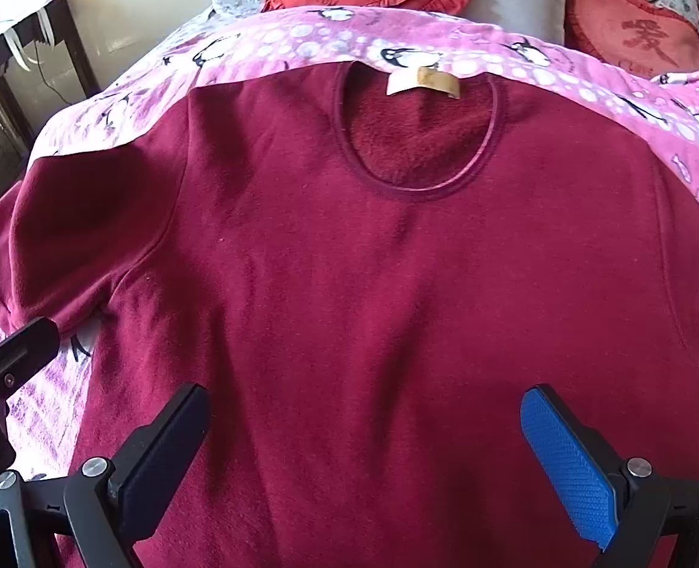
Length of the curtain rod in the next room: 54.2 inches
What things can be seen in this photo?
A dark red top with a label at its neck, a pink penguin blanket, red and grey cushions, and black gripper parts with a blue pad are in view.
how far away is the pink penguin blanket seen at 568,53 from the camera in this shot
Around 10.7 inches
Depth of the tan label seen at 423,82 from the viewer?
Around 8.3 inches
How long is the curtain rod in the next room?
54.2 inches
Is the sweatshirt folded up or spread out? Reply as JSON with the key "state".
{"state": "spread out"}
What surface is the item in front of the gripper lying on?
It is lying on a pink patterned blanket that appears to be spread over a bed.
